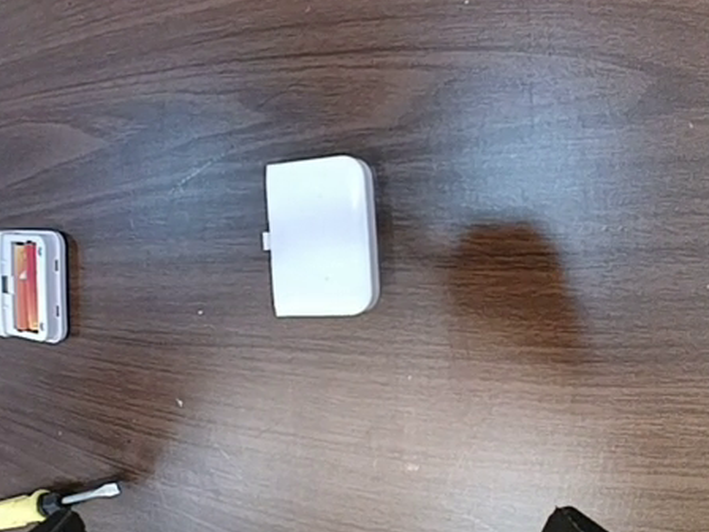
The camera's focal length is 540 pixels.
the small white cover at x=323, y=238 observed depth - 18 cm
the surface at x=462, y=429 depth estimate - 18 cm
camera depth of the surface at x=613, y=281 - 16 cm
